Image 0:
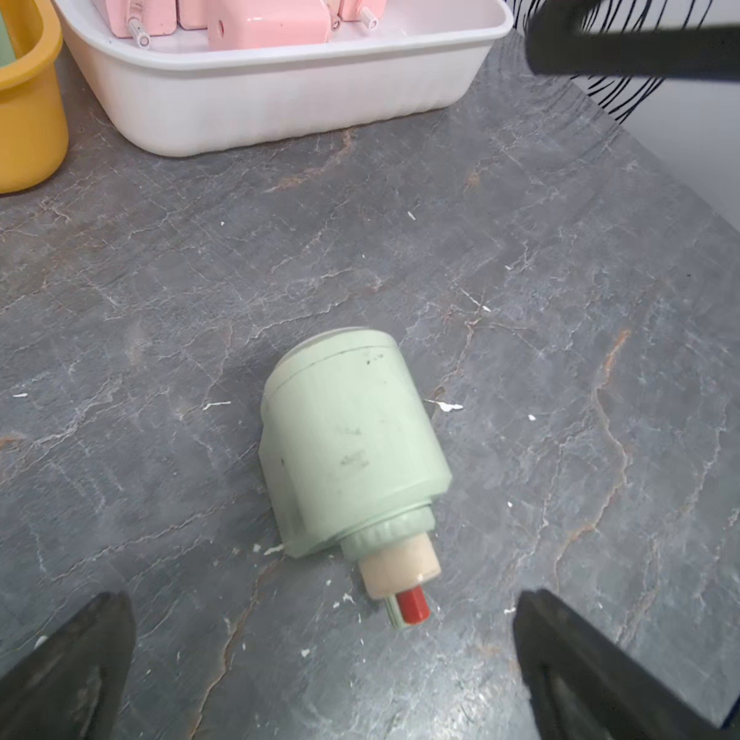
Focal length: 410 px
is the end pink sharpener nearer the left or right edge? left
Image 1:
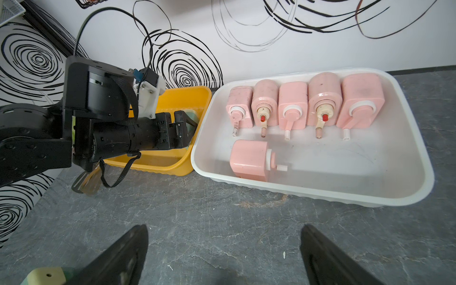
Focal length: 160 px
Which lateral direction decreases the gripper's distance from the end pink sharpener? right
